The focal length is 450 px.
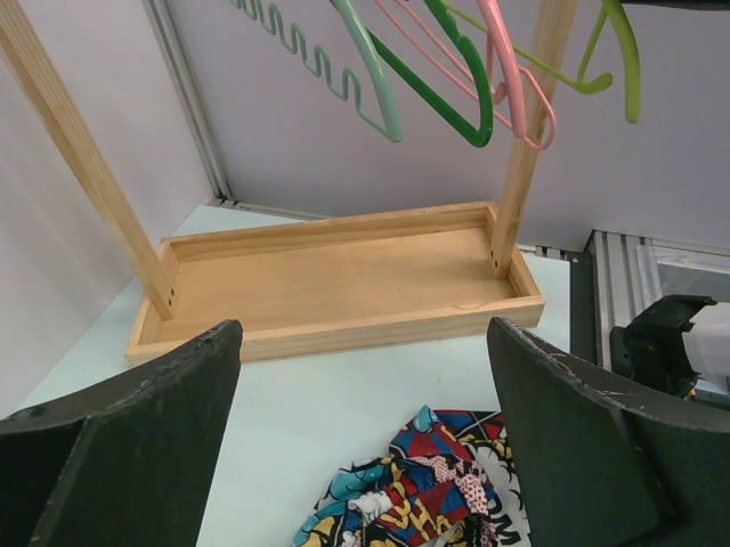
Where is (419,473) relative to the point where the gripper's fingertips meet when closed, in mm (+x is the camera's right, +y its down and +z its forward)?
(53, 182, 300)

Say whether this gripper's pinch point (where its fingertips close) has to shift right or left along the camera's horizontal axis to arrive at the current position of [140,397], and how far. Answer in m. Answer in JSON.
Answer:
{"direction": "left", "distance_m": 0.042}

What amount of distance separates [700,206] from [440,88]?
17.32 inches

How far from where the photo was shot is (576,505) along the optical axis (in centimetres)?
8.7

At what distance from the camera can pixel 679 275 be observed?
690 millimetres

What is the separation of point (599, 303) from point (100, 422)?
2.304 ft

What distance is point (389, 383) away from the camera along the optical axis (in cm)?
58.7

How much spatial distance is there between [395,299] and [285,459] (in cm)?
27.9

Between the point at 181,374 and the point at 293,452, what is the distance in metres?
0.469

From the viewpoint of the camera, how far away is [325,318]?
663 mm

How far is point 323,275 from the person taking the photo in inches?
28.60

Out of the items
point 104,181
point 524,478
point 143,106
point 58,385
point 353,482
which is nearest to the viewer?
point 524,478

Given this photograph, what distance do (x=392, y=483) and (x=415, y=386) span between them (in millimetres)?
148

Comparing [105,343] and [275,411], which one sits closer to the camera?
[275,411]

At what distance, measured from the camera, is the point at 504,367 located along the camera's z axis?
0.131 metres

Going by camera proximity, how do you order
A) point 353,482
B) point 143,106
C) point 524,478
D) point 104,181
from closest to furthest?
point 524,478 < point 353,482 < point 104,181 < point 143,106

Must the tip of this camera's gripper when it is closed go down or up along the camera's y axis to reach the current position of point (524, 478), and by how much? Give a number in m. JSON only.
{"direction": "down", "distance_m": 0.035}

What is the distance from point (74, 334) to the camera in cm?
65.7

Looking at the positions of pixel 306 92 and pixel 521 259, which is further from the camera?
pixel 306 92

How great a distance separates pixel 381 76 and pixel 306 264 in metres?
0.469

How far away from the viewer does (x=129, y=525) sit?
8.0 cm

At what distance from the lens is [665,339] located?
451 millimetres

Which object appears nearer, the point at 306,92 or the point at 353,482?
the point at 353,482

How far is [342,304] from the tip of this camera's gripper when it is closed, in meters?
0.534

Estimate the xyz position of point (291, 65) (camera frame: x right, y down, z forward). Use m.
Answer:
(-0.126, -0.343, 0.719)

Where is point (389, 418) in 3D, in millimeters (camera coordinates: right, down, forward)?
(26, 177, 554)

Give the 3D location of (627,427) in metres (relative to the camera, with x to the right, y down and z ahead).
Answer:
(0.041, 0.024, 0.070)
